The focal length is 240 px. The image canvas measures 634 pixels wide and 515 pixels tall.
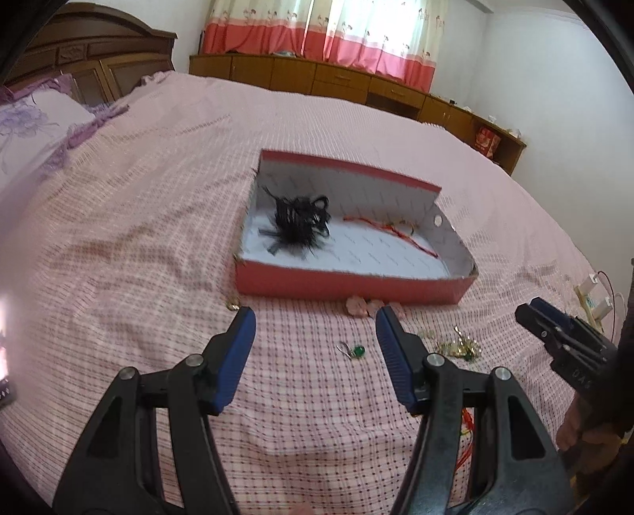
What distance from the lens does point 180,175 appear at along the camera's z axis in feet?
1.134

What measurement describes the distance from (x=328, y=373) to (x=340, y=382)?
0.49 inches

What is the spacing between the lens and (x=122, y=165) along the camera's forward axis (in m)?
0.333

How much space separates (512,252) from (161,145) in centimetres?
78.8

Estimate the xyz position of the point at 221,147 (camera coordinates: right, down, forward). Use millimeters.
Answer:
(-191, -220, 446)

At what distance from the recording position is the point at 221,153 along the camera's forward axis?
0.425m

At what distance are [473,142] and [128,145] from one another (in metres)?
2.593

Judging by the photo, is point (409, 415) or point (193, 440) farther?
point (409, 415)

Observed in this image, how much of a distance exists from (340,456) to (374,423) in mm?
40

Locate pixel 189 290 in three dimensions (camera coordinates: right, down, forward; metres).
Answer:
(-0.119, 0.036, 0.211)

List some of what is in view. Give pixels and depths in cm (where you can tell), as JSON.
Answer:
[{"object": "black hair bow", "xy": [301, 222], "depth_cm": 28.4}, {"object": "phone", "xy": [4, 357]}, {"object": "green earring", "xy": [355, 351], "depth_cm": 19.8}, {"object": "red box", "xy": [349, 283], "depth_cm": 21.7}, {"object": "pink checked bedspread", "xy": [139, 237], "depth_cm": 22.7}, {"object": "red string bracelet", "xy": [393, 230]}]

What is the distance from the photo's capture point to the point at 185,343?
0.160 m

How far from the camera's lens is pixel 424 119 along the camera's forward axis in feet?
6.580

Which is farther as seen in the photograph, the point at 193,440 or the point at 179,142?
the point at 179,142

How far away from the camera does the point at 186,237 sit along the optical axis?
0.825 ft

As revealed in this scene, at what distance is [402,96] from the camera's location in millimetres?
1897

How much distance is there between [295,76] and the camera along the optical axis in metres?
1.715

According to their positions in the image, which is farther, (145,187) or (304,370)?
(145,187)
